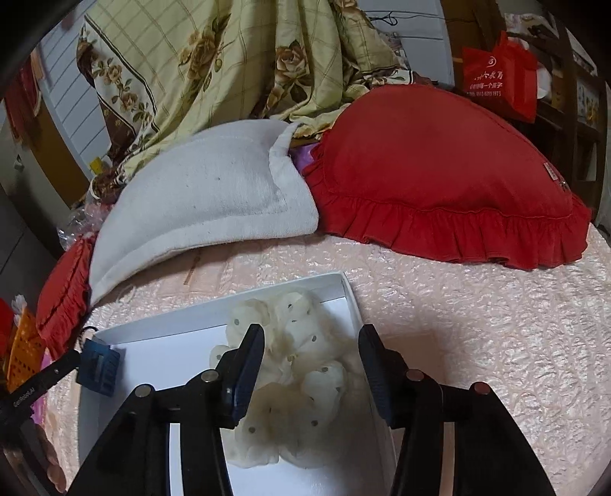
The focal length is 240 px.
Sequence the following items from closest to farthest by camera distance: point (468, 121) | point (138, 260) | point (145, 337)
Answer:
point (468, 121), point (145, 337), point (138, 260)

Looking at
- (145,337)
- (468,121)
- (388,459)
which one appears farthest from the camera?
(145,337)

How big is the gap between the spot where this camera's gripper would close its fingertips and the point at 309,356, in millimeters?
17

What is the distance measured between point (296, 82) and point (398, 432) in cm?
79.9

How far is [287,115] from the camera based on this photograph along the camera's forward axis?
0.61m

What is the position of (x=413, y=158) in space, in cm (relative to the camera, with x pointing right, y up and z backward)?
(10.3, 11.0, -19.3)

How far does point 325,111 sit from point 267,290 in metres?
0.68

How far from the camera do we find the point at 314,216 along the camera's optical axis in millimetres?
211

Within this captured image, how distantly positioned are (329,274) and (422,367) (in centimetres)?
9.5

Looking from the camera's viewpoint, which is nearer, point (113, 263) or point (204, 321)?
point (204, 321)

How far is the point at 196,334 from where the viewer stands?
0.684ft

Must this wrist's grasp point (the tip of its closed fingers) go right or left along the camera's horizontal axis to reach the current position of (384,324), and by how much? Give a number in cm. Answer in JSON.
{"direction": "right", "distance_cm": 5.7}

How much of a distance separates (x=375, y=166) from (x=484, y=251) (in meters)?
0.14

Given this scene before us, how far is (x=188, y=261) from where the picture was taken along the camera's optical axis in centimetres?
28.9

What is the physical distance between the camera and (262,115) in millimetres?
592

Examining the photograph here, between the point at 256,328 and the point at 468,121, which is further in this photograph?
the point at 468,121

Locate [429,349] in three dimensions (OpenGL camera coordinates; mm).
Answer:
(88, -56, -146)

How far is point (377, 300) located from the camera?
18.3cm

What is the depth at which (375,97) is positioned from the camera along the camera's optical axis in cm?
26.2

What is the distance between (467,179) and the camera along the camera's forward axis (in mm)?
165

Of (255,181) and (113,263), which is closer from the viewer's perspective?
(255,181)

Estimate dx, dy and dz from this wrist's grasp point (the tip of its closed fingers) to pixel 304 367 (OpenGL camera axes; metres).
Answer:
(-0.003, -0.023, -0.008)

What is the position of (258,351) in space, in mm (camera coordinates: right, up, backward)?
(-23, -37, -102)

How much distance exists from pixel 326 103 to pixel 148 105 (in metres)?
0.65

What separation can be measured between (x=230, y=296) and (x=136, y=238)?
172mm

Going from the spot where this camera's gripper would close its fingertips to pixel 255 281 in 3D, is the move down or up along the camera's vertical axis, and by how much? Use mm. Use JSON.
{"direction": "up", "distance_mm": 26}

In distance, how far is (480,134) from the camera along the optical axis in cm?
16.1
